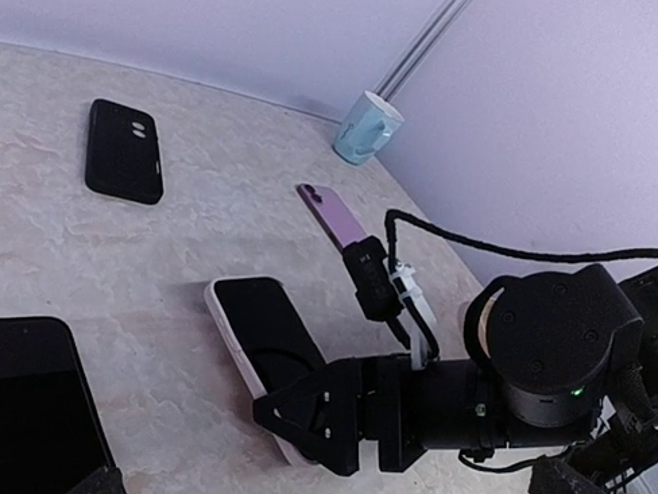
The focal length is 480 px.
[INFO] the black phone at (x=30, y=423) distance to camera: 207 mm
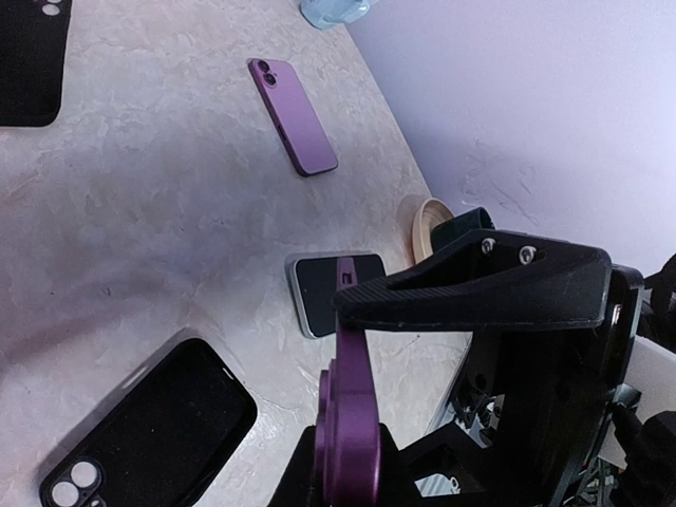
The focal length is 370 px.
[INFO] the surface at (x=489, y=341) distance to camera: 142 mm
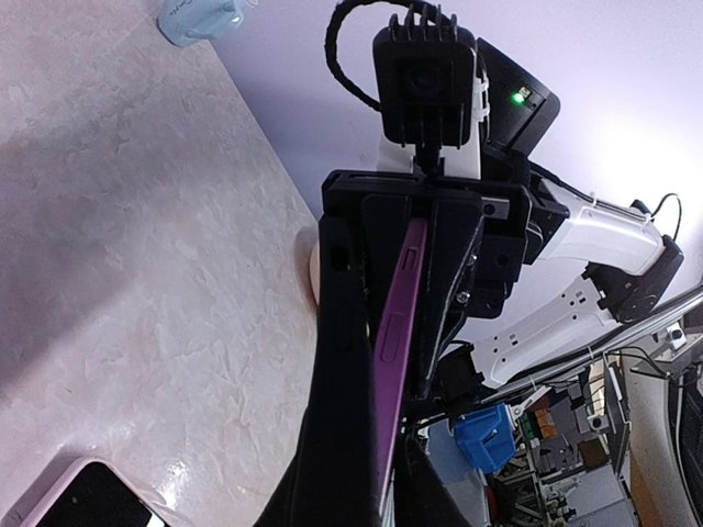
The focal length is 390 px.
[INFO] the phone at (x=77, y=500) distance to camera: 123 mm
